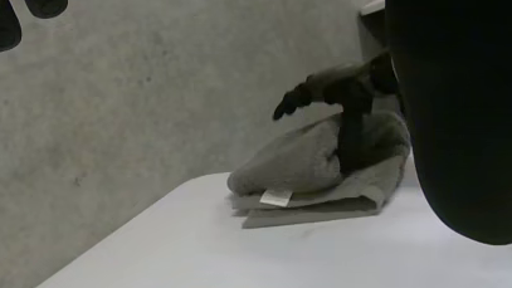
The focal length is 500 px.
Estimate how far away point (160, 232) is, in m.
0.74
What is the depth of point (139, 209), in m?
0.89
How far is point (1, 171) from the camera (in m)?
0.71
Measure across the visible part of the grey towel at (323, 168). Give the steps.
Real size ≈ 23.7 cm
Opposite edges: (228, 179), (405, 159)
Size in pixels = √((405 - 228)² + (179 - 159)²) = 178 px
